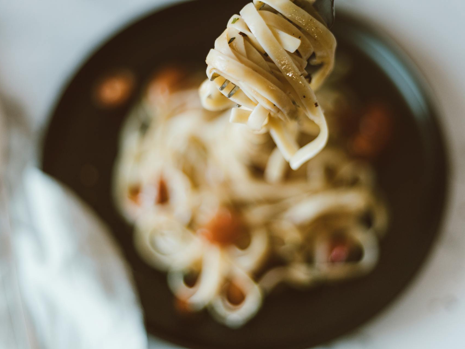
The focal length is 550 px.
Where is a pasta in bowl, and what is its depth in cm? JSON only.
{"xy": [239, 205], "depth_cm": 34.8}
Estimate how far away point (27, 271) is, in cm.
31.1
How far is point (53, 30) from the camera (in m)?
0.368
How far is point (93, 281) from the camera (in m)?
0.308
